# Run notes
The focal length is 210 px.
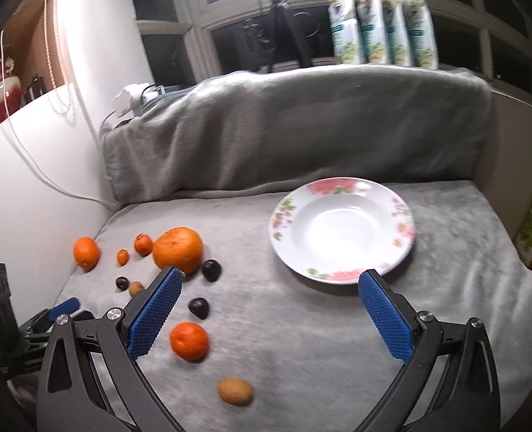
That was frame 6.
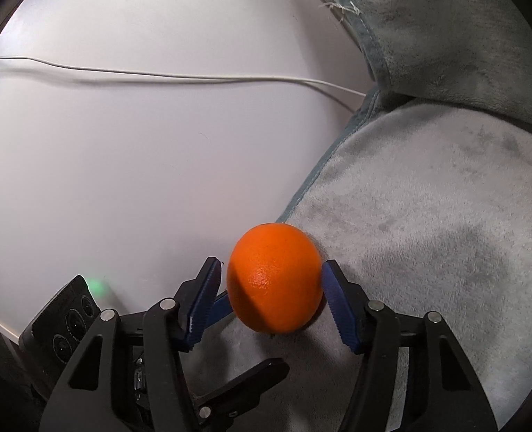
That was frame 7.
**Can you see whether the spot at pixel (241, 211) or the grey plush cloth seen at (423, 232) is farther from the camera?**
The spot at pixel (241, 211).

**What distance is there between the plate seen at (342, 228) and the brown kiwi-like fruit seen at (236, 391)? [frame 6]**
8.8 in.

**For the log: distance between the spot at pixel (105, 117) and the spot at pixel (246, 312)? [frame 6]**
22.2 in.

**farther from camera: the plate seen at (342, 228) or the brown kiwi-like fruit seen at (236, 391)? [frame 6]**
The plate.

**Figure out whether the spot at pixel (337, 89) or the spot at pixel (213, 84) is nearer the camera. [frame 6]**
The spot at pixel (337, 89).

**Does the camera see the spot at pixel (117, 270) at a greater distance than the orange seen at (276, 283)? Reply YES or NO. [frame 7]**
YES.

